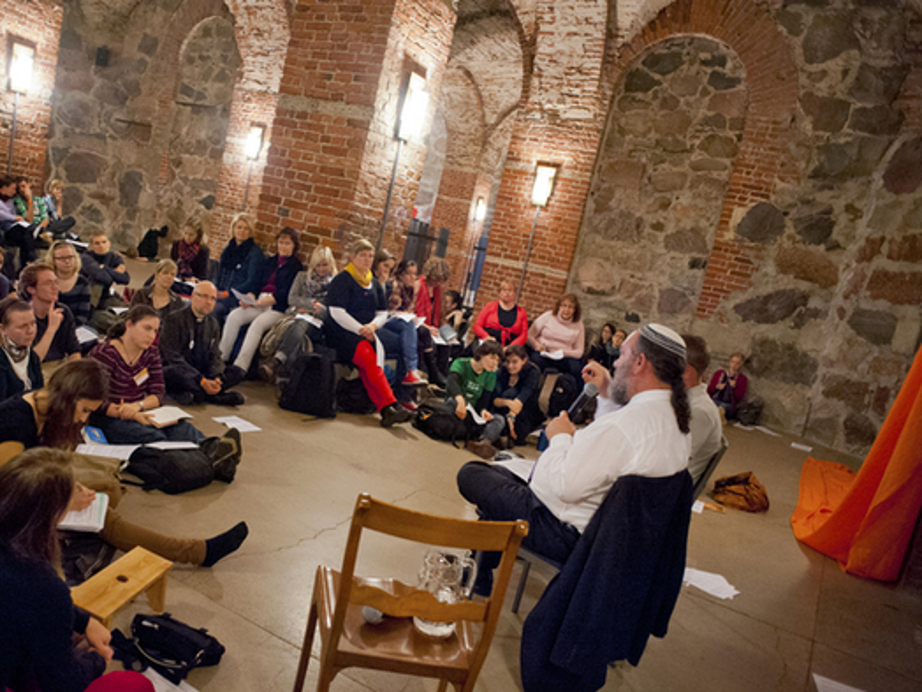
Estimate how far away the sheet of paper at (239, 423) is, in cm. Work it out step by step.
Edge pixels: (216, 416), (260, 431)
Actual size ≈ 35.0 cm
Apparent size = √((260 − 216)² + (431 − 416)²) = 46 px
Focal length ≈ 660 px
Distance = focal length × actual size / apparent size = 660 × 35.0 / 46 = 502.2 cm
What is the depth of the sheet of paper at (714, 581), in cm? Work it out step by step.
Edge pixels: (684, 572), (738, 594)
Actual size ≈ 36.0 cm
Apparent size = √((738 − 684)² + (594 − 572)²) = 58 px
Distance = focal length × actual size / apparent size = 660 × 36.0 / 58 = 409.7 cm
